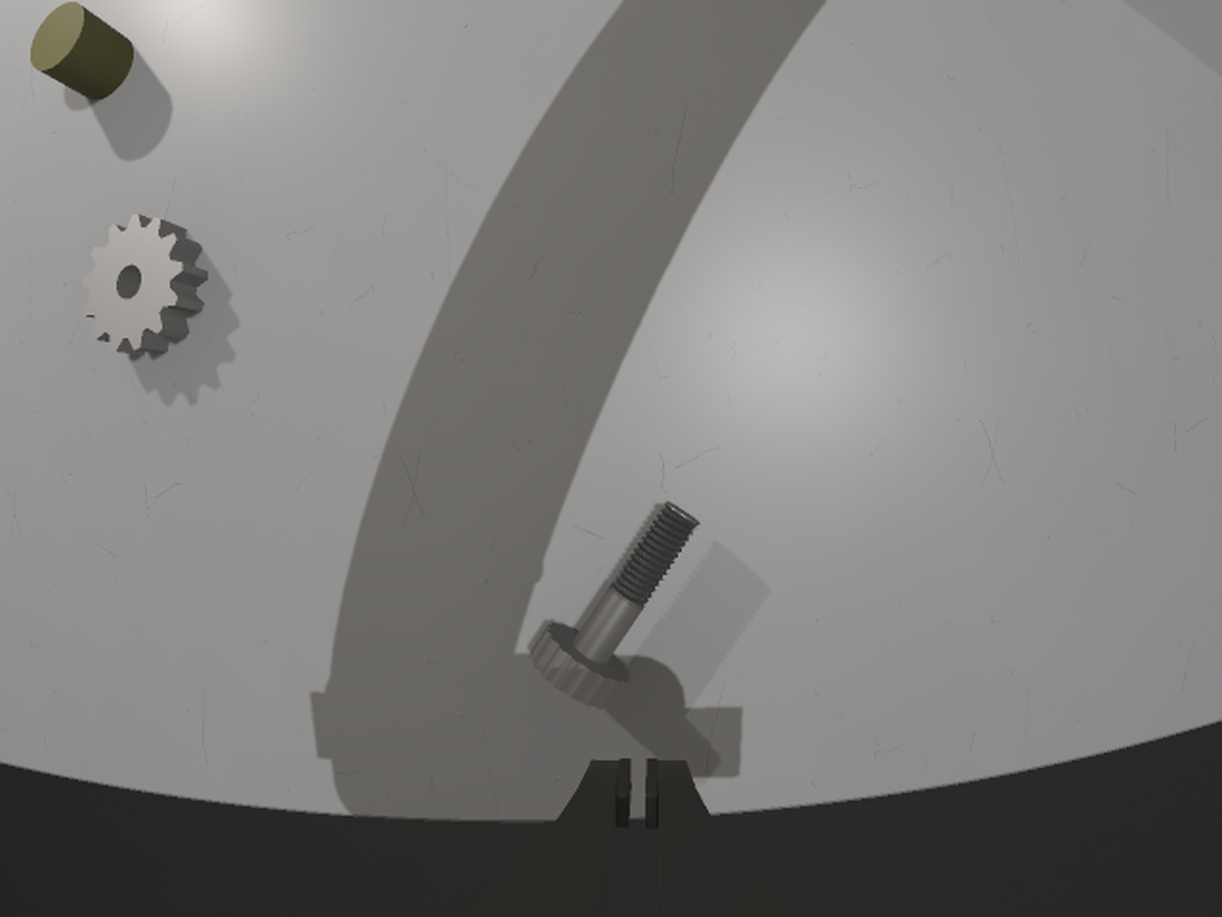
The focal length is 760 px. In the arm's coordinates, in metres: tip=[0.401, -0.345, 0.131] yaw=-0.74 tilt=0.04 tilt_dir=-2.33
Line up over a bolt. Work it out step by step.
Bolt: at (613, 616)
Where the gripper would land: (644, 658)
Gap right in the picture ≈ -0.009 m
Gap up in the picture ≈ 0.019 m
Picture right, in the arm's axes = (cos(yaw), sin(yaw)) = (cos(-0.74), sin(-0.74)) = (0.738, -0.674)
Picture up, in the arm's axes = (-sin(yaw), cos(yaw)) = (0.674, 0.738)
Move = gap right × picture right + gap up × picture up = -0.009 × (0.738, -0.674) + 0.019 × (0.674, 0.738) = (0.006, 0.020) m
New position = tip + move = (0.401, -0.345) + (0.006, 0.020) = (0.407, -0.325) m
Length of the move = √(0.006² + 0.020²) = 0.021 m
Lined up before moving (within 0.02 m)? 0.021 ≥ 0.02, so no
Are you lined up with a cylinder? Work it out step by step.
Cylinder: at (81, 52)
Where the gripper would land: (644, 658)
Gap right in the picture ≈ -0.206 m
Gap up in the picture ≈ 0.209 m
Picture right, in the arm's axes = (cos(yaw), sin(yaw)) = (cos(-0.74), sin(-0.74)) = (0.738, -0.674)
Picture up, in the arm's axes = (-sin(yaw), cos(yaw)) = (0.674, 0.738)
Move = gap right × picture right + gap up × picture up = -0.206 × (0.738, -0.674) + 0.209 × (0.674, 0.738) = (-0.011, 0.293) m
New position = tip + move = (0.401, -0.345) + (-0.011, 0.293) = (0.390, -0.052) m
Length of the move = √((-0.011)² + 0.293²) = 0.293 m
Lined up (within 0.02 m)? 0.293 ≥ 0.02, so no
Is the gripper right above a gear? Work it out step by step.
Gear: at (157, 293)
Where the gripper would land: (644, 658)
Gap right in the picture ≈ -0.160 m
Gap up in the picture ≈ 0.116 m
Picture right, in the arm's axes = (cos(yaw), sin(yaw)) = (cos(-0.74), sin(-0.74)) = (0.738, -0.674)
Picture up, in the arm's axes = (-sin(yaw), cos(yaw)) = (0.674, 0.738)
Move = gap right × picture right + gap up × picture up = -0.160 × (0.738, -0.674) + 0.116 × (0.674, 0.738) = (-0.040, 0.193) m
New position = tip + move = (0.401, -0.345) + (-0.040, 0.193) = (0.361, -0.152) m
Length of the move = √((-0.040)² + 0.193²) = 0.197 m
Lined up (within 0.02 m)? 0.197 ≥ 0.02, so no
